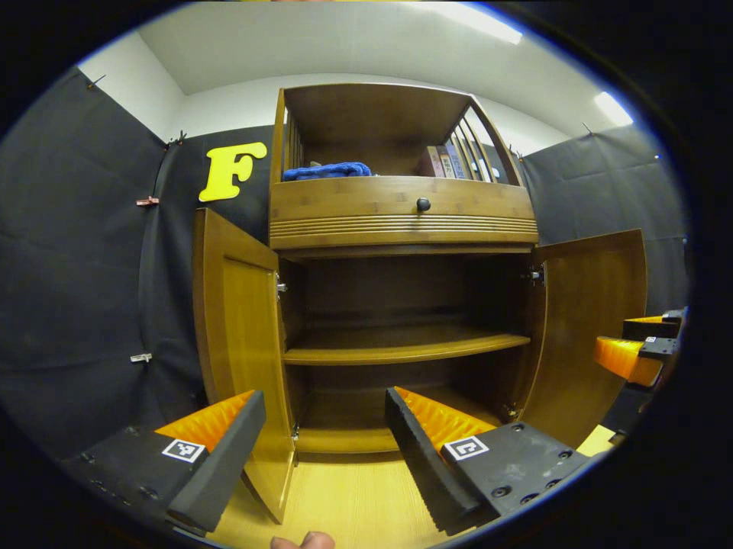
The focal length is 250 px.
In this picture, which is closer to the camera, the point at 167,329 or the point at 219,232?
the point at 219,232

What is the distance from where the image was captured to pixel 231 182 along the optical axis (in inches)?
32.61

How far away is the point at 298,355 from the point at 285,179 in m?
0.431

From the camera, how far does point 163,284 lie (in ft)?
2.350

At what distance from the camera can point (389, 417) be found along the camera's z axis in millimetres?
128

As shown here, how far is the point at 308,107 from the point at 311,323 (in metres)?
0.812

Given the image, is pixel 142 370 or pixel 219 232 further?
pixel 142 370

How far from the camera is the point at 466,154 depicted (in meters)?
0.711

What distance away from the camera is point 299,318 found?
0.632 meters

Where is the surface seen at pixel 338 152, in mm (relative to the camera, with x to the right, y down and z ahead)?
(-89, -551, 854)

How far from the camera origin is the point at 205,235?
0.471 feet

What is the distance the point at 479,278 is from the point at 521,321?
25.3 cm

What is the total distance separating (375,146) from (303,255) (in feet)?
2.317

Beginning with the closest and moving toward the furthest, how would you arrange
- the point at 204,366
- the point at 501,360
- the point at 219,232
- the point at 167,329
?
the point at 204,366 < the point at 219,232 < the point at 501,360 < the point at 167,329

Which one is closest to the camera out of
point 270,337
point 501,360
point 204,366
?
point 204,366

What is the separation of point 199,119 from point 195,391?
1.630m

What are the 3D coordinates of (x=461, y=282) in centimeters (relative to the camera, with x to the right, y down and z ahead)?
(32.1, 2.9, 77.8)

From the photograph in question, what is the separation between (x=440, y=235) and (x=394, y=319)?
16.29 inches

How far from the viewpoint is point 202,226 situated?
143 millimetres

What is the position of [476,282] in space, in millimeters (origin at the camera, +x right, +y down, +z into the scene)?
(359, 27, 734)

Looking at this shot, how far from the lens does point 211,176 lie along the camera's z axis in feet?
2.662

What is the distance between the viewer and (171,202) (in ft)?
2.460
